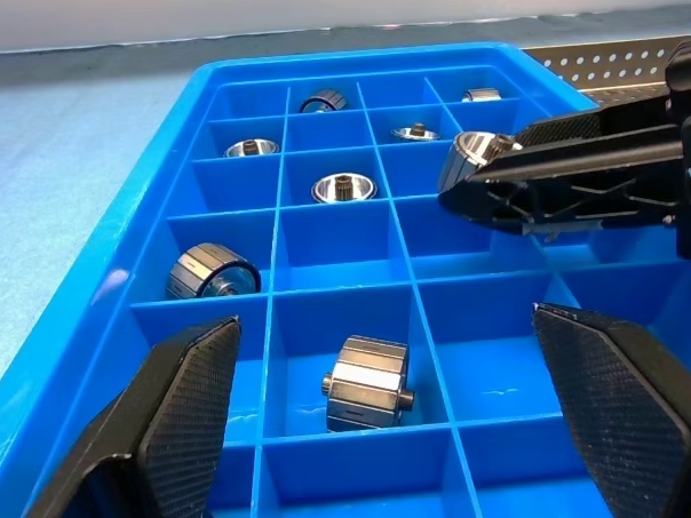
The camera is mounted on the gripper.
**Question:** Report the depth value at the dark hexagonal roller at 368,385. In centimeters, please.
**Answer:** 14 cm

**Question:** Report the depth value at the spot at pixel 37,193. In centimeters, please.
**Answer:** 33 cm

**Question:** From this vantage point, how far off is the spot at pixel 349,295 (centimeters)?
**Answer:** 17 cm

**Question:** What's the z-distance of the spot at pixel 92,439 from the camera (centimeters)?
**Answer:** 6 cm

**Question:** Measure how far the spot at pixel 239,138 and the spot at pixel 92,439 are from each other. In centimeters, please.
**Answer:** 25 cm

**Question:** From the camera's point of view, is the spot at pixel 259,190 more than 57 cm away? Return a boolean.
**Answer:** False

